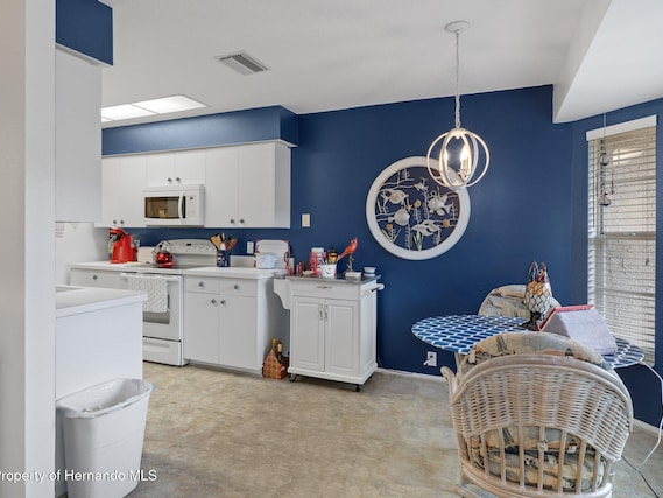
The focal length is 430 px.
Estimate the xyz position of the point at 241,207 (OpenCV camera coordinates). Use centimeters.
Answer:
(-85, -40, 406)

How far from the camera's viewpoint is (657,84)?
2.57 meters

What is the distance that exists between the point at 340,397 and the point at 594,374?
2.27 meters

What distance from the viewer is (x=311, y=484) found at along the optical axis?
2187 mm

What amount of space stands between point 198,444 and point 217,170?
2525 mm

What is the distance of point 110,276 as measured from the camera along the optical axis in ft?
14.1

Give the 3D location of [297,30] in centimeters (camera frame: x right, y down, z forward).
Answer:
(-20, -125, 247)

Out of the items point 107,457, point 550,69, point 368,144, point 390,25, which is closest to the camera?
point 107,457

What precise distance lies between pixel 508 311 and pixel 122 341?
92.2 inches

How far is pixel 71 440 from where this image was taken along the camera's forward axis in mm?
1863

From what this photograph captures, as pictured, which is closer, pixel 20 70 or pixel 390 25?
pixel 20 70

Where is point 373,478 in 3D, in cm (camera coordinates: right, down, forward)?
(22, 119, 225)

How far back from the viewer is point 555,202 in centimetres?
340

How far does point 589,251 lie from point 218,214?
3.16 meters

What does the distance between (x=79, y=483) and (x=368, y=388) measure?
7.11 feet

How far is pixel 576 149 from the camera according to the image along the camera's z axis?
10.9 ft

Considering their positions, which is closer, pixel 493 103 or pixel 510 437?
pixel 510 437

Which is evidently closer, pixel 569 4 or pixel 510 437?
pixel 510 437

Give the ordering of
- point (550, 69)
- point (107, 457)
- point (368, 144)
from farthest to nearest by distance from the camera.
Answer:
point (368, 144), point (550, 69), point (107, 457)

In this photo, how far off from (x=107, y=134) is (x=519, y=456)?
486 centimetres

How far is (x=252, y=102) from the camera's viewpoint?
3778 mm

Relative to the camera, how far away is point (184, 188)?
425 cm

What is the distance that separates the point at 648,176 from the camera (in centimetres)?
289
